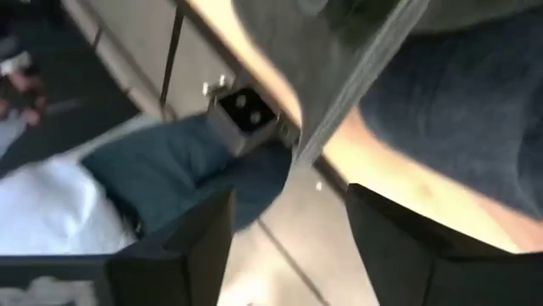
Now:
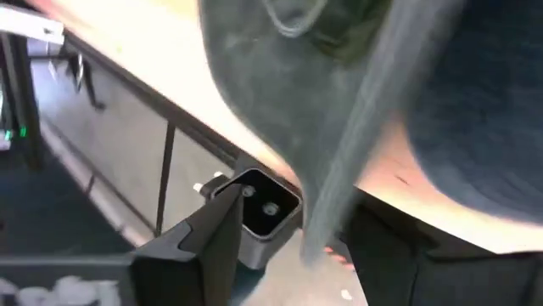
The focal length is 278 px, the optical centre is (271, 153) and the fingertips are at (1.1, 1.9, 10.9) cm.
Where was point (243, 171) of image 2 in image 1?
[242, 85]
